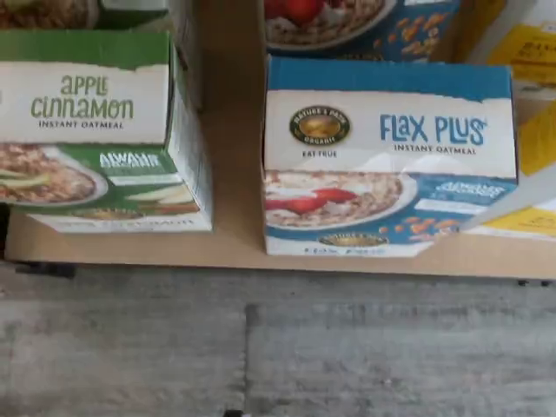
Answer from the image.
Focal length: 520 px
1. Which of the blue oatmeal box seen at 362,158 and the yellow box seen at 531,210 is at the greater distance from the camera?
the yellow box
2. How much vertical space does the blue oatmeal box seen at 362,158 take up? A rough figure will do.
8 inches
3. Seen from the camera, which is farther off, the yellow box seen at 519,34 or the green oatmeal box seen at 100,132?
the yellow box
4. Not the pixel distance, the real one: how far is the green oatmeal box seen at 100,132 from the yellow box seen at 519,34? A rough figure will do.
12 inches
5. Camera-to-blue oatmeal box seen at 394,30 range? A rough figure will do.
14 inches
